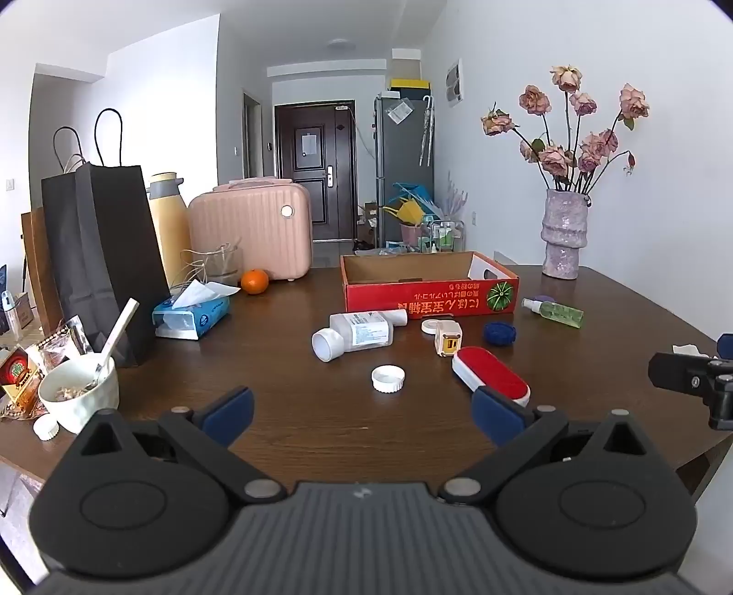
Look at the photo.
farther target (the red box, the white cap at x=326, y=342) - The red box
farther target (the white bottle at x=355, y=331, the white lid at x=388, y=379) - The white bottle
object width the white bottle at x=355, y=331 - 58 millimetres
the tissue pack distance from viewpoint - 536 millimetres
